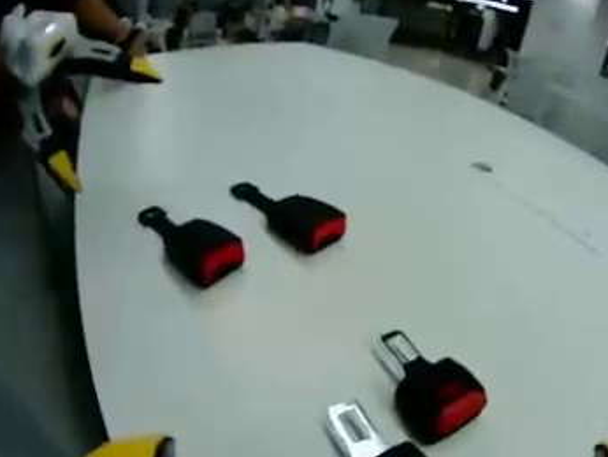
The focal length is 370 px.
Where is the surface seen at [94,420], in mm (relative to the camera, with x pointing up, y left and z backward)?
(-129, 160, -213)

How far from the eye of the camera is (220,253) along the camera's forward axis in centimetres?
30.2

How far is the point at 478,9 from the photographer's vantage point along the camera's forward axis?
4.567m

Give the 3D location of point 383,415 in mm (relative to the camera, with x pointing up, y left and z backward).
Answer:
(-120, -49, -214)

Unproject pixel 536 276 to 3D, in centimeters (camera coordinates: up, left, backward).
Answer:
(-4.7, -25.2, -34.6)

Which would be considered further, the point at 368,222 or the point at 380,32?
the point at 380,32

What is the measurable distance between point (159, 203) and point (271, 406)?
0.291 m

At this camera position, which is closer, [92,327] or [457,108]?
[92,327]

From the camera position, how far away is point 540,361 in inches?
9.86

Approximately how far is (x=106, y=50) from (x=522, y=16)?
5855 mm

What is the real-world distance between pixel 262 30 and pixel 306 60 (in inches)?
141.86

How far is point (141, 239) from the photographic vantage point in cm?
35.9

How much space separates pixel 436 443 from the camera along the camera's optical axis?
195 millimetres

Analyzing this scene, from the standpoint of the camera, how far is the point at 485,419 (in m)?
0.208

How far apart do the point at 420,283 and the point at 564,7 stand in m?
5.835

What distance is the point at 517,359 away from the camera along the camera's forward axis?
0.828 feet

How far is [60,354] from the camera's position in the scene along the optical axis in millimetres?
247

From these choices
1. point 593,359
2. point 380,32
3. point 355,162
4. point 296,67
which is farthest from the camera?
point 380,32

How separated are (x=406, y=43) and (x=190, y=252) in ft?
19.113

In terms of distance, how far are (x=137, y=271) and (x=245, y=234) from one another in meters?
0.114

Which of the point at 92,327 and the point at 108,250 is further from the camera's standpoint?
the point at 108,250

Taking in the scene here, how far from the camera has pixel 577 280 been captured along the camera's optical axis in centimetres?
34.7

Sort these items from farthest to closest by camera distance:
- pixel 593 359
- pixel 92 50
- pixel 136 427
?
pixel 92 50
pixel 593 359
pixel 136 427
